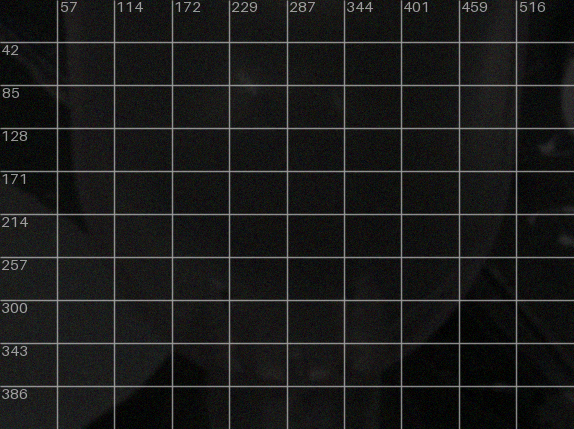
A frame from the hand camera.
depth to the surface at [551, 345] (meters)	0.39
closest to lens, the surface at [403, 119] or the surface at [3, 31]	surface at [403, 119]
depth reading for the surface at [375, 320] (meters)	0.12
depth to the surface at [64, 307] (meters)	0.38
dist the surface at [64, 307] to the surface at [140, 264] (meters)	0.27
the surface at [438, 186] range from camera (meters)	0.12
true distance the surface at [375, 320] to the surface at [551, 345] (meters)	0.30
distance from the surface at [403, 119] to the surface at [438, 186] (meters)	0.01
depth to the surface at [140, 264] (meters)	0.12
